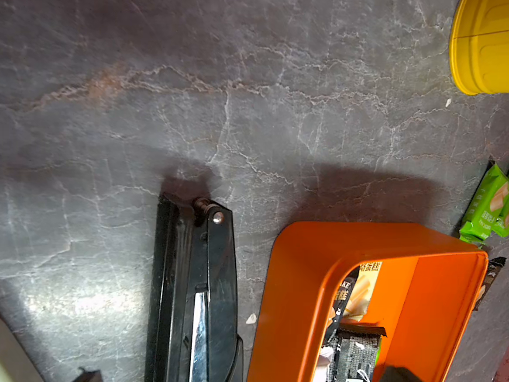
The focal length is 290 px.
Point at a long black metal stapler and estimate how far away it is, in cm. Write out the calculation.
Pixel: (196, 349)
Edges: (148, 328), (237, 334)
Apparent size = √((237 - 148)² + (334 - 328)²) = 89 px
Real size ≈ 5.4 cm
Depth = focal length × real size / apparent size = 290 × 5.4 / 89 = 17.6 cm
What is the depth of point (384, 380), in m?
0.098
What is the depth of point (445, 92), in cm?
25.1
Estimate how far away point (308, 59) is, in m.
0.180
